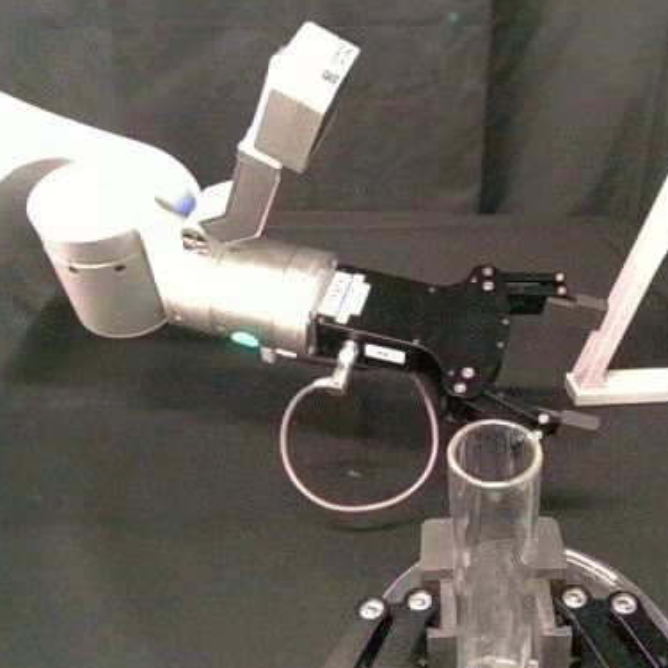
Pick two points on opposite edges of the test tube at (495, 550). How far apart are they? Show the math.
True size: about 1.5 cm
Edges: (455, 550), (535, 550)
Apparent size = 535 - 455 = 80 px
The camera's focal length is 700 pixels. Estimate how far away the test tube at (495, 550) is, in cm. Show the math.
Distance from the camera = focal length * true size / apparent size = 700 * 1.5 / 80 = 13.1 cm
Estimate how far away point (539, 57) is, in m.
0.755
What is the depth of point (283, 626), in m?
0.339
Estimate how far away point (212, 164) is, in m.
0.786
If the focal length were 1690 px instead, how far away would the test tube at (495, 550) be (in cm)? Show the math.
Distance from the camera = focal length * true size / apparent size = 1690 * 1.5 / 80 = 31.7 cm
